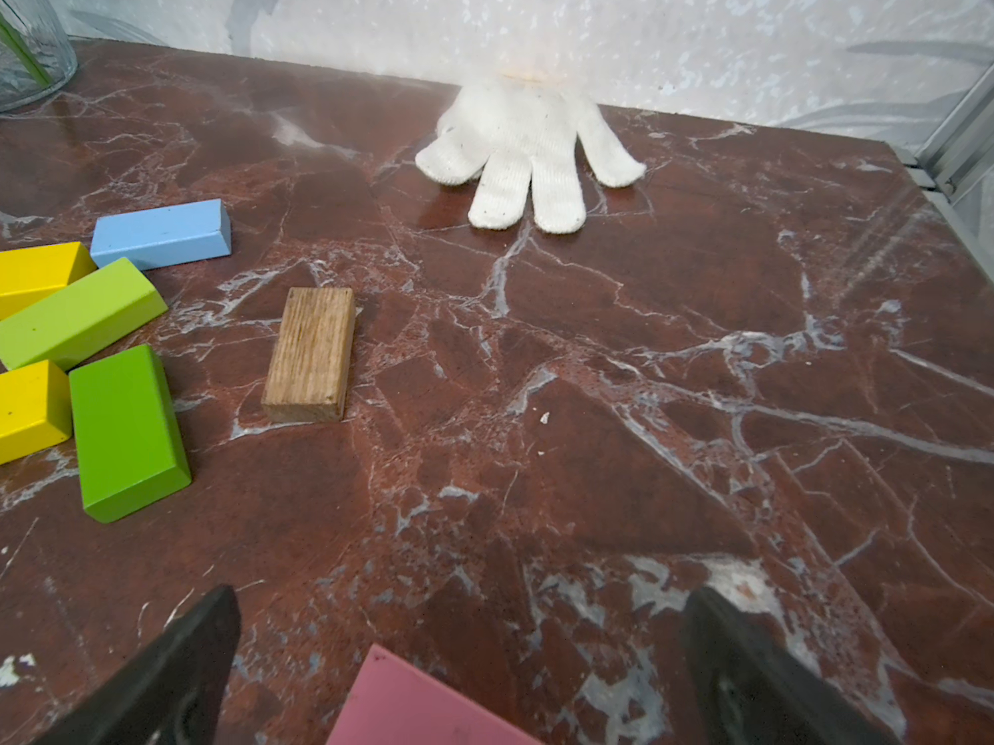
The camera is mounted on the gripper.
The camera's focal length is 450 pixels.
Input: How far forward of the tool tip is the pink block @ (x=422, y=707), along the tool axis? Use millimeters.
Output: 7 millimeters
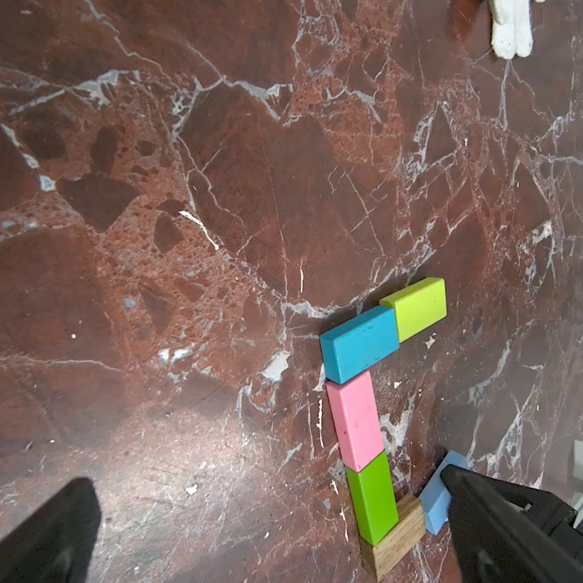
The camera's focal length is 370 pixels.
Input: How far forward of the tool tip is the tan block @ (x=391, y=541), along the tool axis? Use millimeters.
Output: 107 millimeters
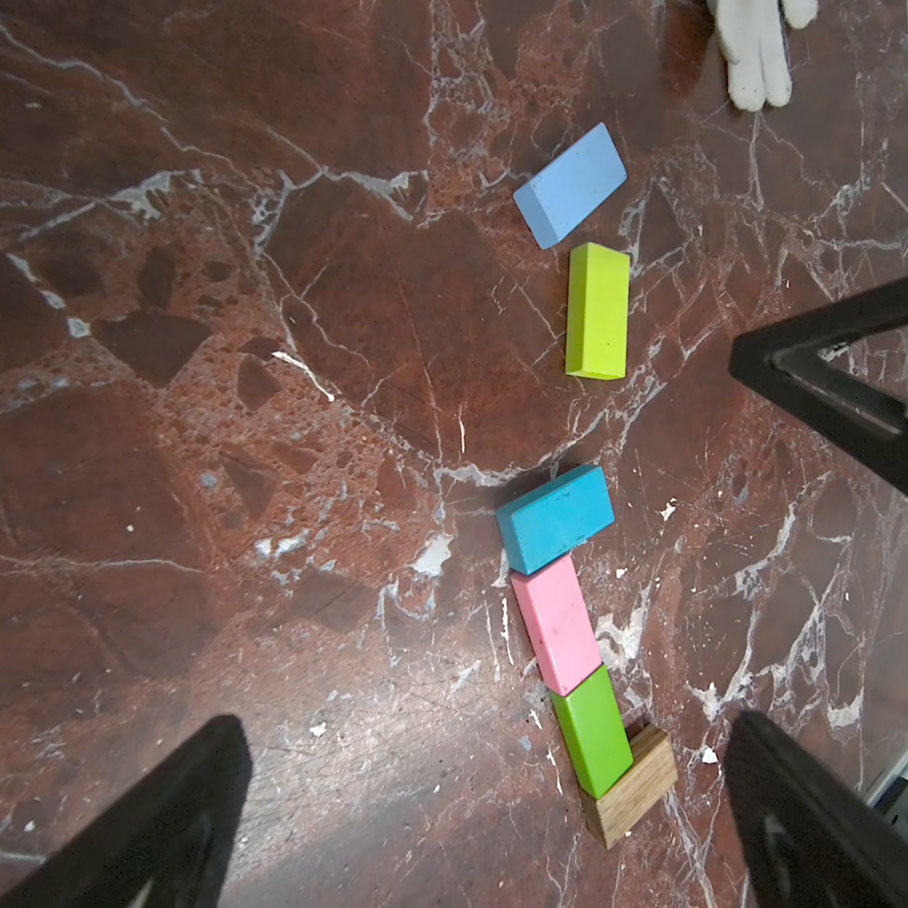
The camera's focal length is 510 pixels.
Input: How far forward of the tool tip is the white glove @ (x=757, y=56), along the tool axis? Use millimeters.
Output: 348 millimeters
